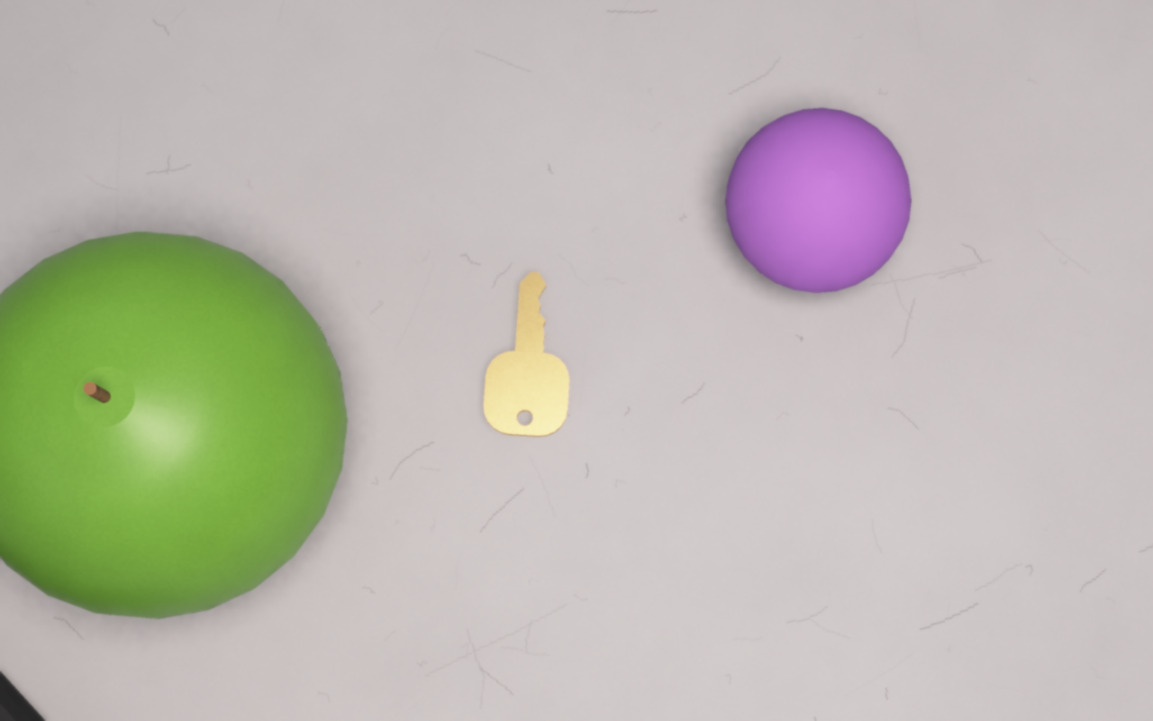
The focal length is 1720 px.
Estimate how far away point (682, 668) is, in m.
0.402
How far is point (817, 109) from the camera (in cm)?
39.3
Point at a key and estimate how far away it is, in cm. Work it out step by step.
Location: (527, 374)
Edge pixels: (523, 435), (534, 272)
Size in the image = sqrt((534 - 523)**2 + (435 - 272)**2) = 163 px
Physical size ~ 4.0 cm
Distance = focal length * physical size / size in the image = 1720 * 4.0 / 163 = 42.2 cm
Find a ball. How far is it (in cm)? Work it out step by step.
Location: (818, 200)
Edge pixels: (753, 265), (884, 134)
Size in the image = sqrt((884 - 753)**2 + (265 - 134)**2) = 185 px
Physical size ~ 4.2 cm
Distance = focal length * physical size / size in the image = 1720 * 4.2 / 185 = 39.0 cm
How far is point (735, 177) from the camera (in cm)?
39.3
